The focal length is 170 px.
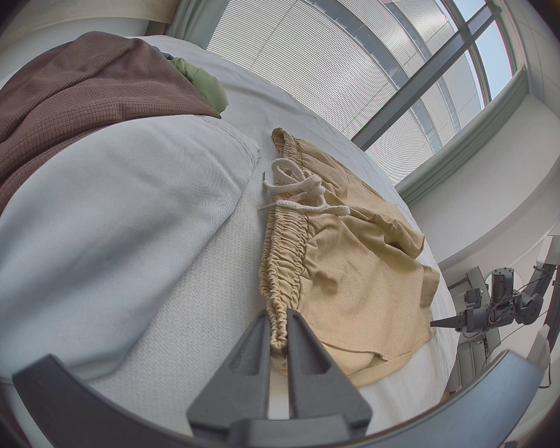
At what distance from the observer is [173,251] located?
0.275 feet

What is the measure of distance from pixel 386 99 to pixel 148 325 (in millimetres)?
1636

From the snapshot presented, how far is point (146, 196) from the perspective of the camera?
7.3 cm

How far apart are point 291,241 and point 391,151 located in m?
1.688

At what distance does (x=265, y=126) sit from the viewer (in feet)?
0.932

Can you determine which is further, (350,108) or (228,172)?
(350,108)

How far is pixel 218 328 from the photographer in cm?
8.5

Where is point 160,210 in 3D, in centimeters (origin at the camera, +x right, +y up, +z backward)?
(-6.6, 0.8, -8.0)

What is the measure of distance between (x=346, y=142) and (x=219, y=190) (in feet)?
3.080

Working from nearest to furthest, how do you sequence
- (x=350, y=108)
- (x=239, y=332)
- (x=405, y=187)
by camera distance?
(x=239, y=332) < (x=350, y=108) < (x=405, y=187)

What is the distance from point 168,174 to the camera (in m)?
0.086

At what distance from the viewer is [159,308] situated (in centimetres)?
7.2

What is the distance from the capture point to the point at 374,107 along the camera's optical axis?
1.031m

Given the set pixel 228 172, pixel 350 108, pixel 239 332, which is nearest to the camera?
pixel 239 332

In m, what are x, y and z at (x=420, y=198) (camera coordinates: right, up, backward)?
(1.674, 0.307, -1.610)

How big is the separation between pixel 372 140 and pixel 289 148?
1358 millimetres

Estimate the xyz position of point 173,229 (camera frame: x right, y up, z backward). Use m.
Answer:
(-0.062, -0.003, -0.086)

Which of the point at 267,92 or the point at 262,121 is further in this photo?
the point at 267,92

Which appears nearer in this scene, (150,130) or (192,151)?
(150,130)

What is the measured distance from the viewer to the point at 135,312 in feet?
0.186

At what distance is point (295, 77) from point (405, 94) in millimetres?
873

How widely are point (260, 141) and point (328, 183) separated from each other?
0.405ft

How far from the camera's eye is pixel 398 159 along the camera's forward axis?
4.442 ft
